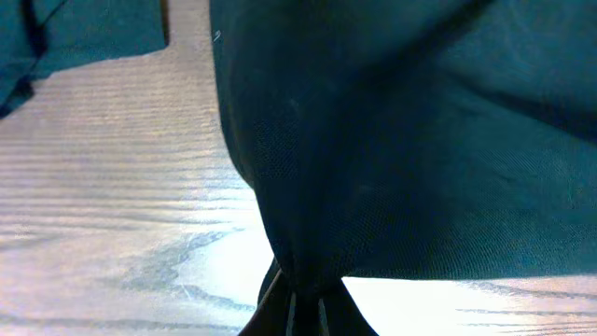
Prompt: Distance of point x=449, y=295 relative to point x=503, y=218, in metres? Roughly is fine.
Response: approx 0.07 m

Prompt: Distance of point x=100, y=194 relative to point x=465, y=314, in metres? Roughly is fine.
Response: approx 0.28 m

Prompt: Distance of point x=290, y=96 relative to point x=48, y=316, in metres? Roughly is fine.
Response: approx 0.24 m

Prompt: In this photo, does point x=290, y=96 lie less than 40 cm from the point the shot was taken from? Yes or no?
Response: Yes.

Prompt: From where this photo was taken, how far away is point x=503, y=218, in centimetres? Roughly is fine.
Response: I'd say 21 cm.

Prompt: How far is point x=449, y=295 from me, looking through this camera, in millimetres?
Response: Depth: 221 mm.

